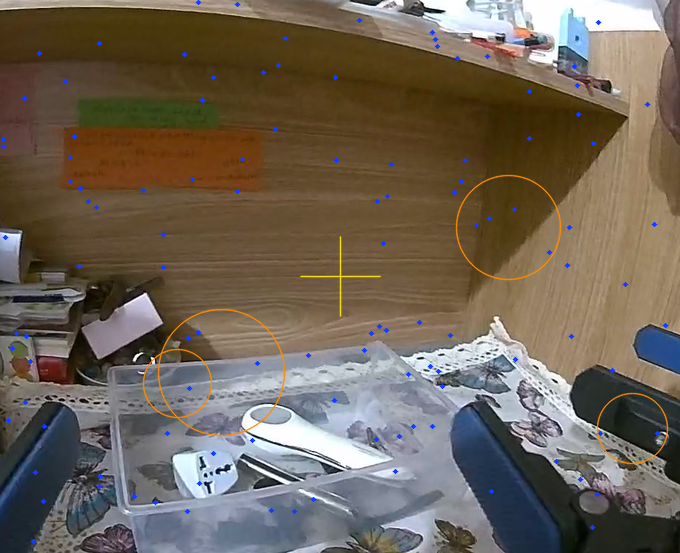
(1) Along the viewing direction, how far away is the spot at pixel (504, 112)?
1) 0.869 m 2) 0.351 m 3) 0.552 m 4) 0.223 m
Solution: 3)
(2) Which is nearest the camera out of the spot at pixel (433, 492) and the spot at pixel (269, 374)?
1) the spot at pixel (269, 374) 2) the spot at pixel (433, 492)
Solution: 2)
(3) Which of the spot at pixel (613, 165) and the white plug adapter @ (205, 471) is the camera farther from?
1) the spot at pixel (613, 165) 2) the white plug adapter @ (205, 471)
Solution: 1)
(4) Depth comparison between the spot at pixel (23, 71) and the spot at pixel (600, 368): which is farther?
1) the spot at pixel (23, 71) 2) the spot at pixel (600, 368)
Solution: 1)
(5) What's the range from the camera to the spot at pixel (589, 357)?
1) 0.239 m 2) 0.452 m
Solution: 2)
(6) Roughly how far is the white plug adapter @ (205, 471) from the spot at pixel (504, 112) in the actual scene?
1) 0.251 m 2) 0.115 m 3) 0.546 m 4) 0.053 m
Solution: 3)
